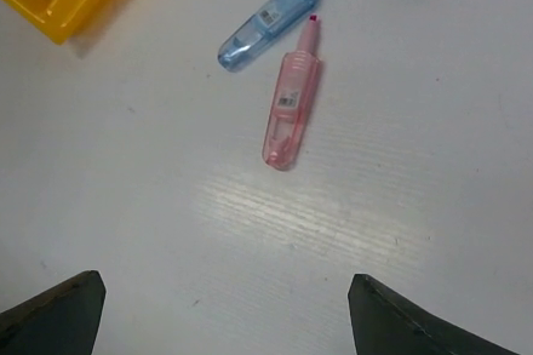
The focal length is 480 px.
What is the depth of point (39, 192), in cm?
44.4
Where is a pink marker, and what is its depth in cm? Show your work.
Location: (297, 84)
Edge pixels: (276, 169), (314, 15)
Span in the image = √((314 - 276)² + (169 - 15)²) = 159 px
Actual span ≈ 11.6 cm
Depth = focal length × actual span / span in the image = 480 × 11.6 / 159 = 35.0 cm
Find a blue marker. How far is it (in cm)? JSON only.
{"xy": [294, 1], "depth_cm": 34.4}
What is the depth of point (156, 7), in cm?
41.7
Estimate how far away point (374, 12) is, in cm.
32.9
